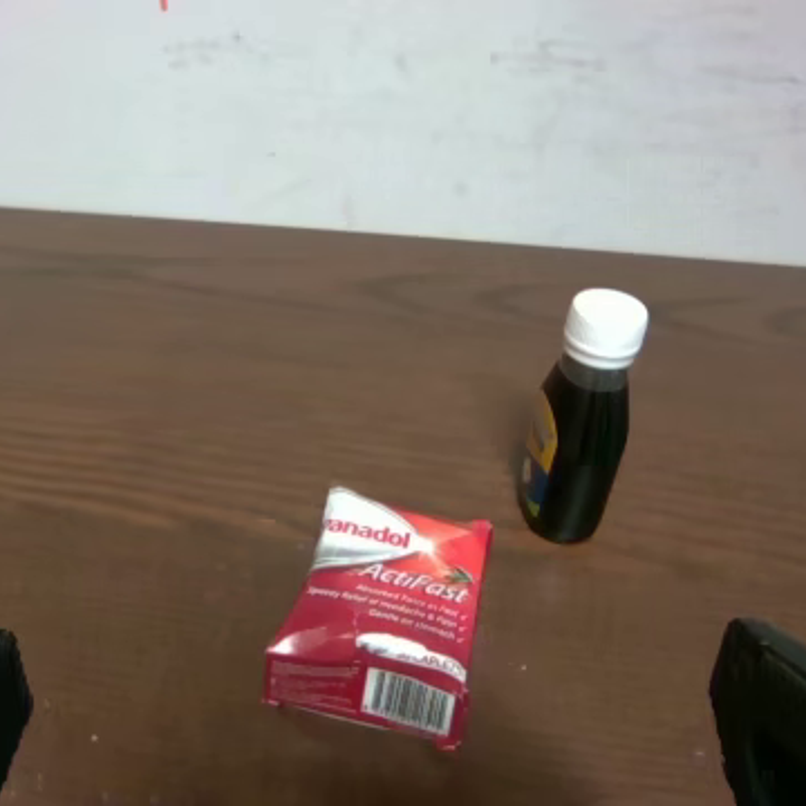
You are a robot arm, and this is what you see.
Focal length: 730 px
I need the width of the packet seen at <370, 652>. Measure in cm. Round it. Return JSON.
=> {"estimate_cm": 6}
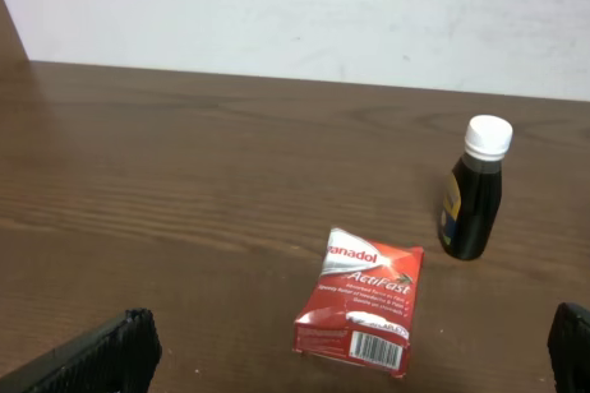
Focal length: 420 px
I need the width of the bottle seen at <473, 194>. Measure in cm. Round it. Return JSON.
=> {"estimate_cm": 4}
